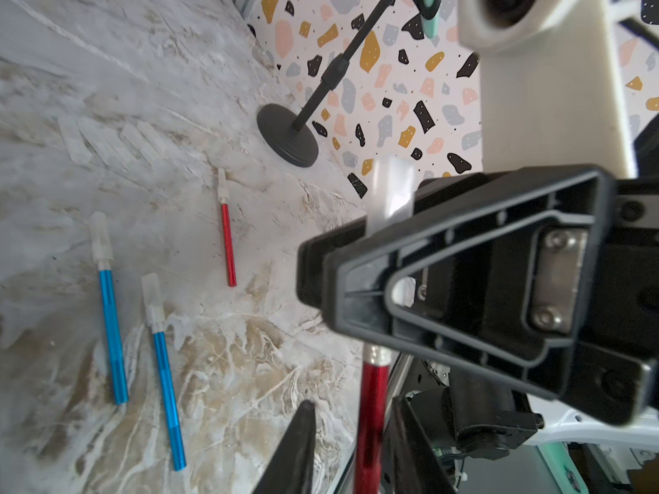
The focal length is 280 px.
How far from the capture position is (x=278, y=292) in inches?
12.97

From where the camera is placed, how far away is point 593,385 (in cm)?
7.6

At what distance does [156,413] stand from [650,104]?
2.386 ft

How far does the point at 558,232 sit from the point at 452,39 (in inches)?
21.83

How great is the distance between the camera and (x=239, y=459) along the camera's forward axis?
22.8 cm

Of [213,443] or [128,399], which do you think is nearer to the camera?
[128,399]

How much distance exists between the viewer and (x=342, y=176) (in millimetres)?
561

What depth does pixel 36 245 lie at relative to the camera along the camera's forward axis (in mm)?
215

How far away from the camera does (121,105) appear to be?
31.6 centimetres

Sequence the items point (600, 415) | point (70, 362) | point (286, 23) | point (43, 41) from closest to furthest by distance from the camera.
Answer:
point (600, 415), point (70, 362), point (43, 41), point (286, 23)

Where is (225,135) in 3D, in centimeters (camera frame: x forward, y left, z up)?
(39.7, 14.1, 14.2)

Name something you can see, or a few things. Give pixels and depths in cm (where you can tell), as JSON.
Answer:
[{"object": "red knife", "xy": [372, 385]}, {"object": "table", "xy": [43, 106], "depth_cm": 26.5}]

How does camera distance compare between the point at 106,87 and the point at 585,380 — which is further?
the point at 106,87

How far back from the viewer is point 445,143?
54.5cm

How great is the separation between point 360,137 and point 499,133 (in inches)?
21.53

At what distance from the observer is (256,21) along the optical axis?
0.651 meters

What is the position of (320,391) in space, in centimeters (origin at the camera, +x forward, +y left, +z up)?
(30.4, 0.9, -14.9)

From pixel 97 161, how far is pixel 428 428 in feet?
1.425
